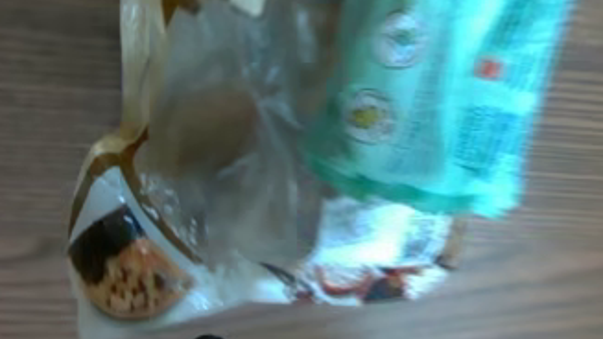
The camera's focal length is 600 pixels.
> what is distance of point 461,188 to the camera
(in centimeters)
16.3 cm
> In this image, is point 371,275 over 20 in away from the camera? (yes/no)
no
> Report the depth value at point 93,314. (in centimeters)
20.2 cm
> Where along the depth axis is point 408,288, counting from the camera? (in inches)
9.1 in
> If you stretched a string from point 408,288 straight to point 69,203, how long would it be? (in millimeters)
130 mm
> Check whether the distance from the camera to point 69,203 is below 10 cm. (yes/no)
no
